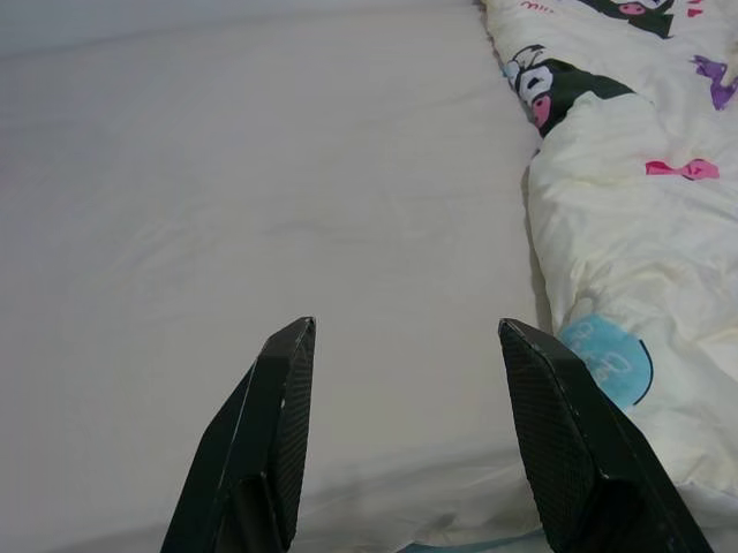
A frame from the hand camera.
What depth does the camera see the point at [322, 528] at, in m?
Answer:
about 0.364 m
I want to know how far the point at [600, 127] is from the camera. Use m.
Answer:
about 0.517 m
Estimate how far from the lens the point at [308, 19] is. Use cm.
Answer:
about 88.0 cm
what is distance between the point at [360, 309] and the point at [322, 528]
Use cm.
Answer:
about 18.2 cm
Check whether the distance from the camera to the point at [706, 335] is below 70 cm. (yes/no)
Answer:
yes
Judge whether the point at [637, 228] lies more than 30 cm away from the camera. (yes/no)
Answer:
yes
